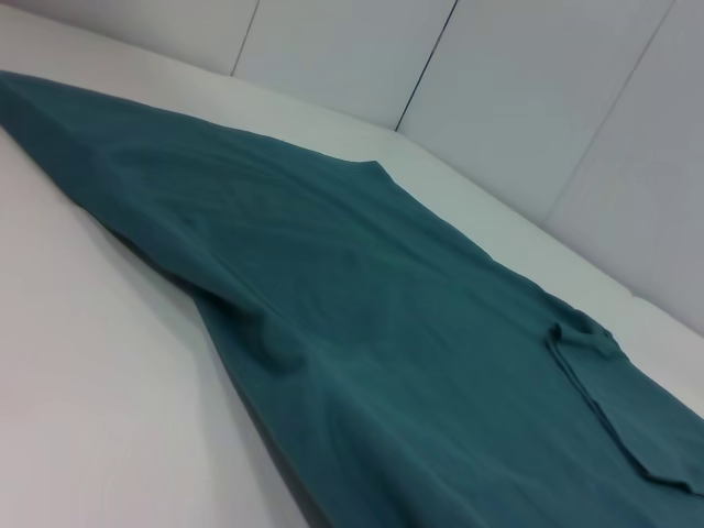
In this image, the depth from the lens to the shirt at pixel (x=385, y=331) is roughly 478 mm.
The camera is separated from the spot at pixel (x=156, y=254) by 428 mm.
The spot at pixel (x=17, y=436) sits 261 mm from the camera.
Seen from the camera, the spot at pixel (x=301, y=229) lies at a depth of 592 mm.
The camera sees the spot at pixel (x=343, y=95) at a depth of 1242 mm.
